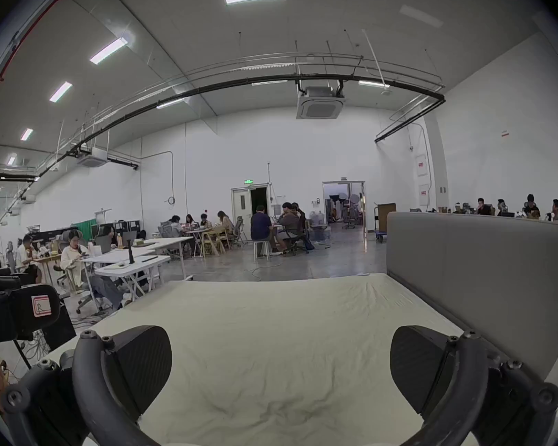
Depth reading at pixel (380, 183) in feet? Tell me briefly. Pixel (380, 183) has a depth from the camera of 22.9 feet.
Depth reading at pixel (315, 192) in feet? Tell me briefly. Pixel (315, 192) has a depth from the camera of 23.5 feet.
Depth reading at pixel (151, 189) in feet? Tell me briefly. Pixel (151, 189) has a depth from the camera of 24.5 feet.
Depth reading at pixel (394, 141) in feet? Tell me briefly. Pixel (394, 141) has a depth from the camera of 22.3 feet.
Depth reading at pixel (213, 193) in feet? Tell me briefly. Pixel (213, 193) has a depth from the camera of 24.1 feet.
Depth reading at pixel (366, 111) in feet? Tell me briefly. Pixel (366, 111) has a depth from the camera of 22.2 feet.
